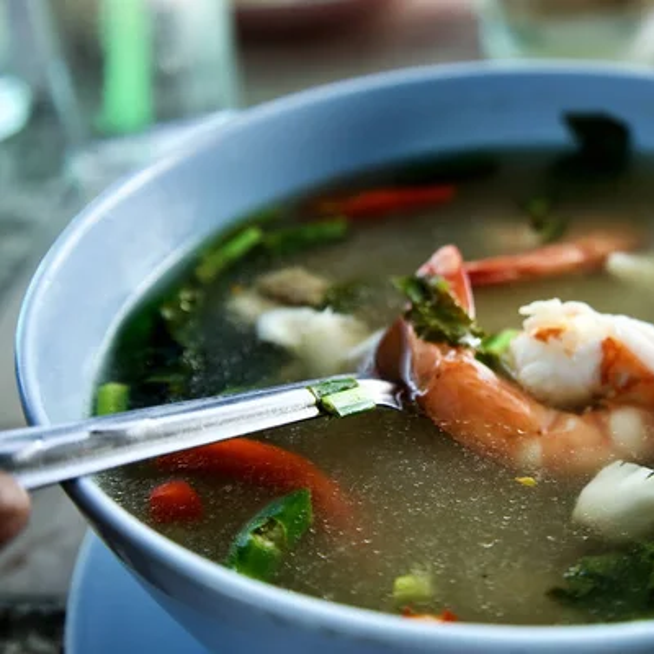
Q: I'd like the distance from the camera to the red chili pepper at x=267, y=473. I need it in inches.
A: Close to 11.7in.
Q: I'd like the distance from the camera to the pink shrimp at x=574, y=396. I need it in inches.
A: Close to 12.4in.
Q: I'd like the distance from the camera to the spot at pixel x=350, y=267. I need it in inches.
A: Close to 14.3in.
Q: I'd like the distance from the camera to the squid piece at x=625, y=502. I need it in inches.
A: Close to 11.5in.
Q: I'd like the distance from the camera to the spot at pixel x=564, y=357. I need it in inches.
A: Close to 12.3in.
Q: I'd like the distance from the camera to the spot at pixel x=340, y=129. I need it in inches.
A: Close to 14.9in.
